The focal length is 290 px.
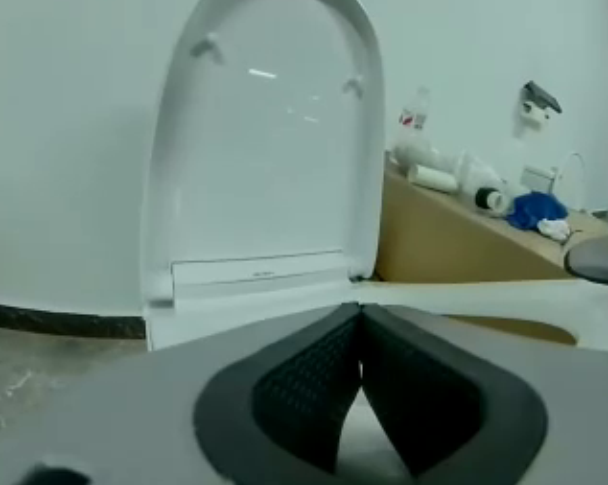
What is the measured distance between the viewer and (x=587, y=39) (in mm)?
908

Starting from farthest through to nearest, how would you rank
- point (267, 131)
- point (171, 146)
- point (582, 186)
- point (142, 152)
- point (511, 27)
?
point (582, 186), point (511, 27), point (142, 152), point (267, 131), point (171, 146)

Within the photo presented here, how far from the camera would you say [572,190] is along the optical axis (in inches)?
34.58

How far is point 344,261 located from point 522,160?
1155 mm

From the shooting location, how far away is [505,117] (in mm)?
925

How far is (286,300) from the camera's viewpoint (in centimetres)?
47.8

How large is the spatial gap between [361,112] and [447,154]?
1.904 ft

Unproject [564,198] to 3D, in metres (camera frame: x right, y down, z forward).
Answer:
(1.011, -0.113, 0.861)

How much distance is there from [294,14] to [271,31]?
0.173ft

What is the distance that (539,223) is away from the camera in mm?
416

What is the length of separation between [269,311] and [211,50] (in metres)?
0.388

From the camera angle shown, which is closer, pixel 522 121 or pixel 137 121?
pixel 137 121

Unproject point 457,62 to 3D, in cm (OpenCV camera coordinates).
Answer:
(49.6, -57.3, 73.2)

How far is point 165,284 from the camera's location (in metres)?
0.413

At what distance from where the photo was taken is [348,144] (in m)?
0.493

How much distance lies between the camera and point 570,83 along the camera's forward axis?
1.005 m

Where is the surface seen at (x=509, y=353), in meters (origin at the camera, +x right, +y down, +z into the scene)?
(0.053, 0.033, 0.068)

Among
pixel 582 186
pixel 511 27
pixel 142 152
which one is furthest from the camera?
pixel 582 186

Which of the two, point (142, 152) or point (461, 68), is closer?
point (142, 152)

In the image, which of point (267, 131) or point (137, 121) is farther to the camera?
point (137, 121)

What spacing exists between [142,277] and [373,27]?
538mm

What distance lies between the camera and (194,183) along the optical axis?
41.0cm

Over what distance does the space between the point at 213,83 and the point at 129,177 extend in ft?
1.311
